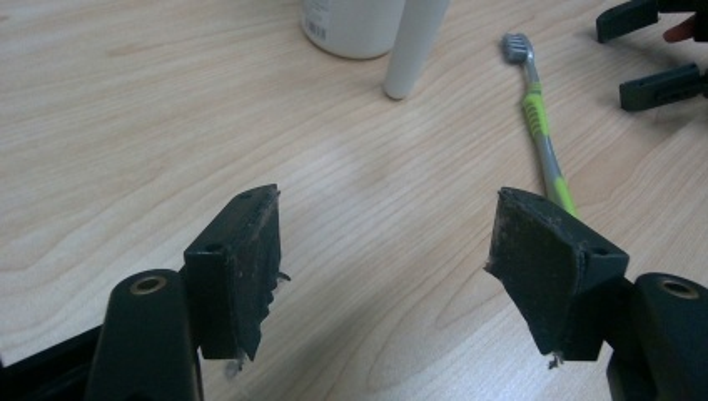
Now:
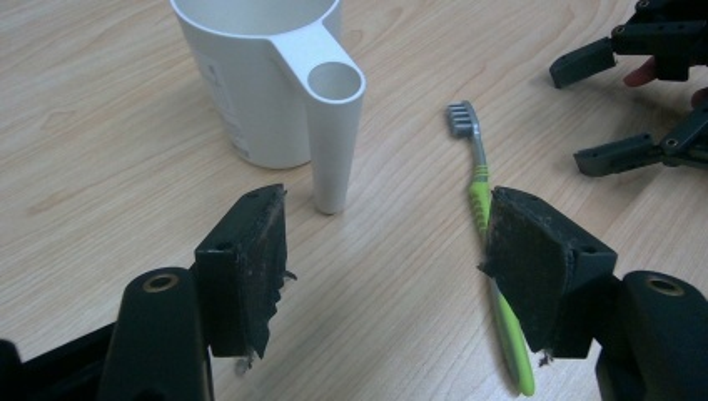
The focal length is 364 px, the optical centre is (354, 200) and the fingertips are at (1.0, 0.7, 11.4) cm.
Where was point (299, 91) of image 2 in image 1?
out of view
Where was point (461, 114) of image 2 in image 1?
[517, 41]
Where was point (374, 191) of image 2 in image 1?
[435, 90]
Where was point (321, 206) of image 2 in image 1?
[390, 91]
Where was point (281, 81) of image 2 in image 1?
out of view
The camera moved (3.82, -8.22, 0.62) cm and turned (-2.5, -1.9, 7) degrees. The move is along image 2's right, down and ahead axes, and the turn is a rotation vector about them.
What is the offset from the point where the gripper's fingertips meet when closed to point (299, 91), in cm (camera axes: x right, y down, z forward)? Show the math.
Same point in image 1: out of view, so can't triangulate
Depth by eye ~ 13.4 cm
Right of the camera = (x - centre x) * depth / focal length = (299 - 354) * 13.4 / 364 = -2.0 cm
Down from the camera = (y - centre y) * depth / focal length = (91 - 200) * 13.4 / 364 = -4.0 cm
Offset = (right, down, depth) - fingertips = (-2.0, -4.0, 13.4) - (1.0, 0.7, 11.4) = (-3.0, -4.7, 2.0) cm
Between the fingers? no
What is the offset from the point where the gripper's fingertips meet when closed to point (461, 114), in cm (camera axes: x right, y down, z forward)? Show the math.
Same point in image 1: (517, 41)
Lens distortion: small
With the camera's turn undone = (517, 41) rotated by (2.5, 1.9, -7) degrees = (513, -1)
Disparity in y = -1 - 114 = -115 px
Pixels from centre = -1 - 200 = -201 px
Depth = (focal length * move down - pixels from centre * move ahead) / disparity = (364 * (-8.22) - (-201) * 0.62) / (-115) = (-2992.08 - (-124.62)) / (-115) = -2867.46 / (-115) = 24.9 cm
Right of the camera = (x - centre x) * depth / focal length = (461 - 354) * 24.9 / 364 = 7.3 cm
Down from the camera = (y - centre y) * depth / focal length = (114 - 200) * 24.9 / 364 = -5.9 cm
Offset = (right, down, depth) - fingertips = (7.3, -5.9, 24.9) - (1.0, 0.7, 11.4) = (6.3, -6.6, 13.5) cm
Between the fingers? no
